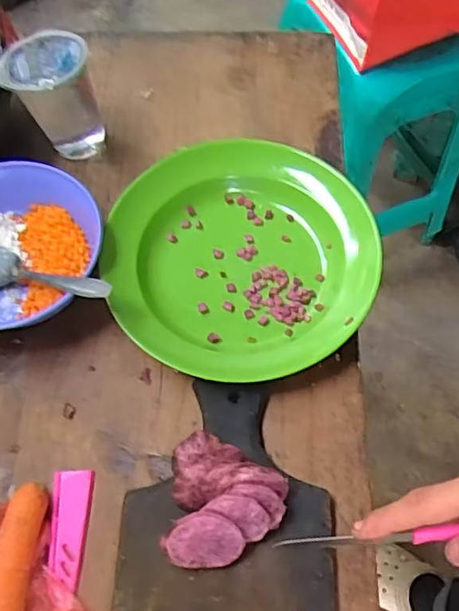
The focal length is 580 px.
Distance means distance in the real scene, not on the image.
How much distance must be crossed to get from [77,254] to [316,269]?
197mm

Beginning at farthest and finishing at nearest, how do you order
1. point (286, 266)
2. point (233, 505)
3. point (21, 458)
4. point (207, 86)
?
point (207, 86) > point (286, 266) > point (21, 458) > point (233, 505)

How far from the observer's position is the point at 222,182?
1.695 ft

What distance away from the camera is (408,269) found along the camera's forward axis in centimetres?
154.4

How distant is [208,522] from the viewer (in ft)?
1.165

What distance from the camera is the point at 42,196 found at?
51.1 cm

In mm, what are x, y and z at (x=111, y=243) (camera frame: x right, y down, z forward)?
(-93, -50, 467)

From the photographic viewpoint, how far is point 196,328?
0.455 metres

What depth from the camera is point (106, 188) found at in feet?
1.784

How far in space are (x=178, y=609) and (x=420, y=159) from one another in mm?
1492

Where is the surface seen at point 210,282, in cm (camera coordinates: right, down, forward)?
(-1.5, -1.9, 48.1)

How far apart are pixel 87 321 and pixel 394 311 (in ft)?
3.602

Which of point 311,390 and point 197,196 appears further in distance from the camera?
point 197,196

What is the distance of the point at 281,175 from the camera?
503 millimetres

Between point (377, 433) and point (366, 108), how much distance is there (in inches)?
27.20

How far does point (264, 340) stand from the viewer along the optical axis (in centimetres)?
44.8

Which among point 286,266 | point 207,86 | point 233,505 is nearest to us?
point 233,505

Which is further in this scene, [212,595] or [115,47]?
[115,47]

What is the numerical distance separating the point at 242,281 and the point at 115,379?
13.0 cm

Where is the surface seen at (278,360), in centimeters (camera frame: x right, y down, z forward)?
(3.6, 4.0, 41.6)

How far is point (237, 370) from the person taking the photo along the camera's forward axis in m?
0.405

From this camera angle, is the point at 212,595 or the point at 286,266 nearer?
the point at 212,595

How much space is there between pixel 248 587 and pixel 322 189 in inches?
12.19
